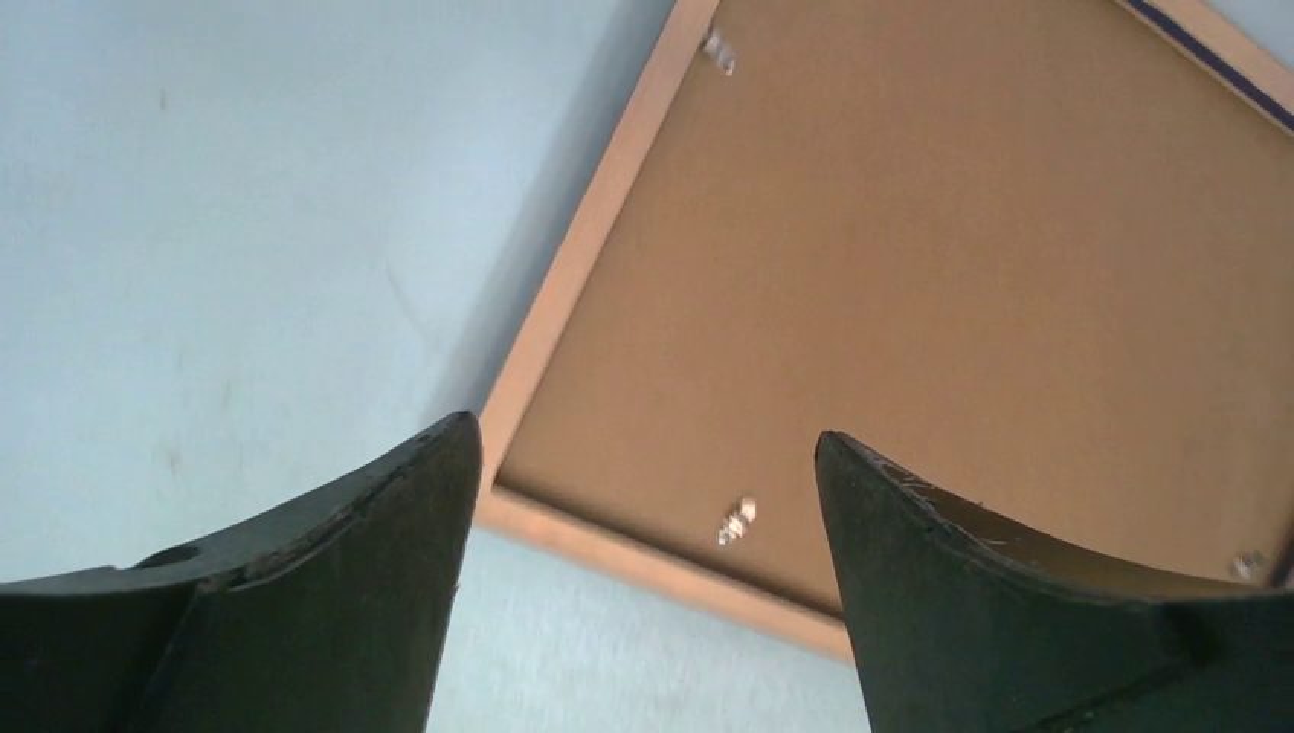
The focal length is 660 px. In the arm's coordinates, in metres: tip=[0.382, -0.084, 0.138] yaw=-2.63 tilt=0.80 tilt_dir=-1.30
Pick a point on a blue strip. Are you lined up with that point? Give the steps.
Blue strip: pixel (1206, 57)
Spot straight below the gripper: (575, 381)
Error right in the picture ≈ 0.304 m
Error up in the picture ≈ 0.147 m
Picture right, in the arm's axes = (cos(yaw), sin(yaw)) = (cos(-2.63), sin(-2.63)) = (-0.872, -0.490)
Picture up, in the arm's axes = (-sin(yaw), cos(yaw)) = (0.490, -0.872)
Move = error right × picture right + error up × picture up = 0.304 × (-0.872, -0.490) + 0.147 × (0.490, -0.872) = (-0.193, -0.277) m
Goal = tip + move = (0.382, -0.084) + (-0.193, -0.277) = (0.189, -0.361) m
Distance to move = √((-0.193)² + (-0.277)²) = 0.338 m
Lined up (within 0.02 m)? 0.338 ≥ 0.02, so no
